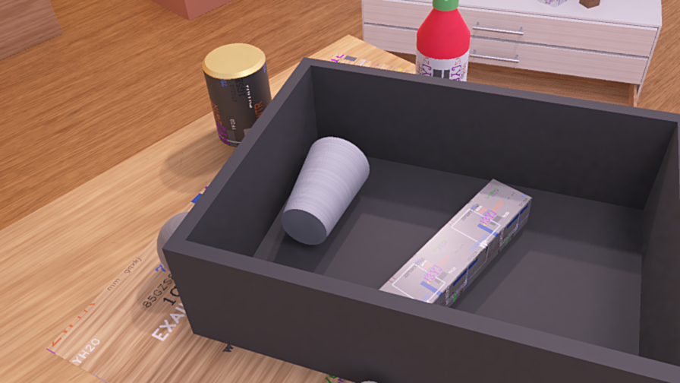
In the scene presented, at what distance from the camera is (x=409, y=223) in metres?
0.675

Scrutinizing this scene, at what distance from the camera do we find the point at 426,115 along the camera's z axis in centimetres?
68.8

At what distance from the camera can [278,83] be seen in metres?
0.891

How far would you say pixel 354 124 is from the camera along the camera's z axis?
0.733 metres

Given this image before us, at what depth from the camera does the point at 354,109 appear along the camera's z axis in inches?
28.23

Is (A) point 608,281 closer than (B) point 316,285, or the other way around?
(B) point 316,285

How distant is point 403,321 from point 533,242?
0.246 meters

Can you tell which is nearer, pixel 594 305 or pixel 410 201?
pixel 594 305

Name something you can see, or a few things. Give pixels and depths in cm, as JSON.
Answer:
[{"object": "box", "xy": [463, 246], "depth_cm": 60.0}, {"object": "can", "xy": [237, 89], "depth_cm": 72.2}, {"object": "cup", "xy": [324, 189], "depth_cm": 63.2}]

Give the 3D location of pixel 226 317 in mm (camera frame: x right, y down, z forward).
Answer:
(-99, 109, 548)

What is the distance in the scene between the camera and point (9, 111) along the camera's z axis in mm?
2460

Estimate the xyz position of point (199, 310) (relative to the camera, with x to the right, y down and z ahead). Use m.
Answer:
(-0.124, 0.105, 0.557)

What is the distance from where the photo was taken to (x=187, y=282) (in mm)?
531

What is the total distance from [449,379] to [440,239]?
6.08 inches

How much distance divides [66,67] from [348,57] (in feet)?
6.990

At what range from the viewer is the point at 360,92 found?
69.8cm

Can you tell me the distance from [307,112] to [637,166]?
353 millimetres

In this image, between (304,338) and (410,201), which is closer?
(304,338)
